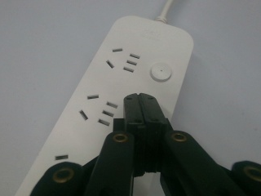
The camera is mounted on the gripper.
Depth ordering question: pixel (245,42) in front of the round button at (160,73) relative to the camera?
nope
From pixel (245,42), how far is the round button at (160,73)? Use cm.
Roughly 11.4cm.
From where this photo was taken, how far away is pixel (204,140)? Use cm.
That's 14.0cm.
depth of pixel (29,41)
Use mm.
I'd estimate 176mm.
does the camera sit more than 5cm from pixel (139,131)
yep
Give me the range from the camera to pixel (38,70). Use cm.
Estimated at 16.2cm.
